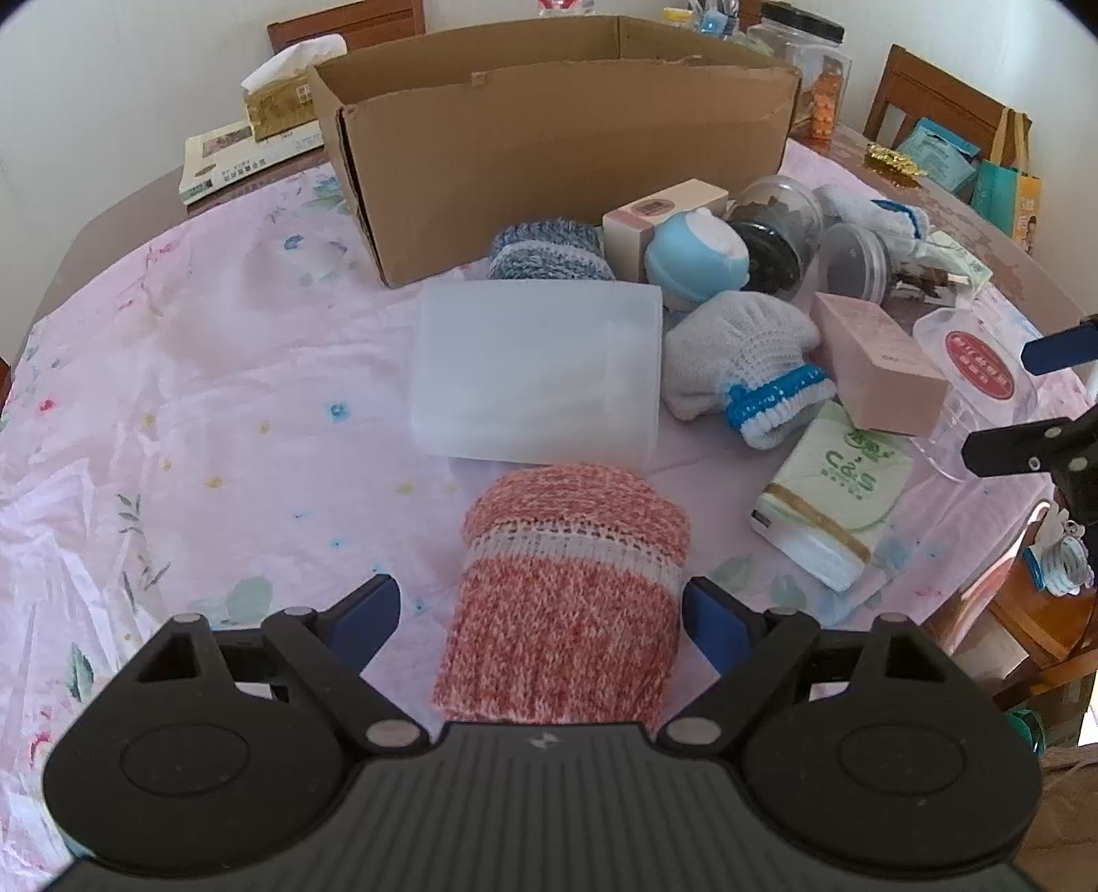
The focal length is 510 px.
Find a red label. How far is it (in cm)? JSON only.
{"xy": [970, 354], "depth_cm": 17.4}
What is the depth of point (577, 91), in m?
0.202
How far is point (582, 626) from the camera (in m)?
0.125
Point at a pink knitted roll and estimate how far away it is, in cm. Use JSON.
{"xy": [566, 617], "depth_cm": 12.6}
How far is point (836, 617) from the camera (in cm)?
15.3
